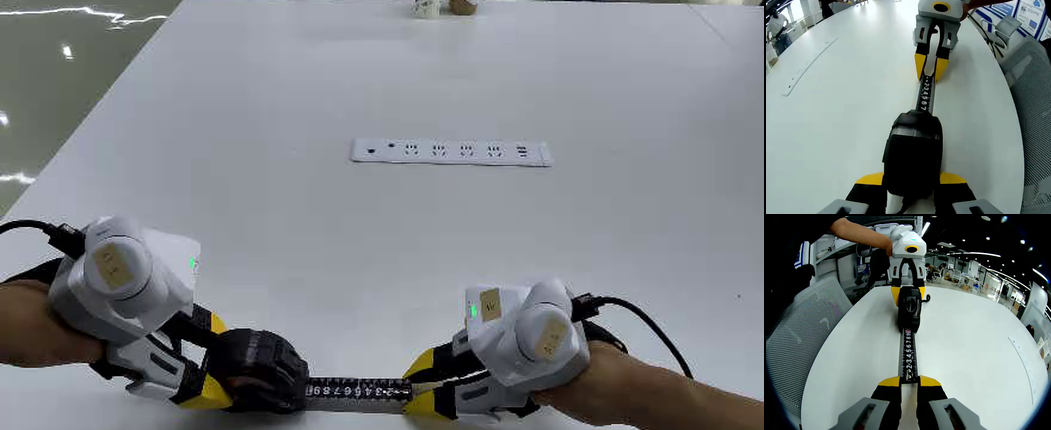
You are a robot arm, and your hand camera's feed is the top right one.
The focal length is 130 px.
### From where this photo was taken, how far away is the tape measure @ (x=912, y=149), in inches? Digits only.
3

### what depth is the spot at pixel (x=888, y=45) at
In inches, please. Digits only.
13

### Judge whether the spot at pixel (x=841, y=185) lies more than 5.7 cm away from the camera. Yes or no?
Yes.

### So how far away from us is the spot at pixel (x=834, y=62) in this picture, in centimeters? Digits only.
29

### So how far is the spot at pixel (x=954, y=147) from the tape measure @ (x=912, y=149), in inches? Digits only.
4

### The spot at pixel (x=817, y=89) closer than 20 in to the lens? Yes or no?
Yes.

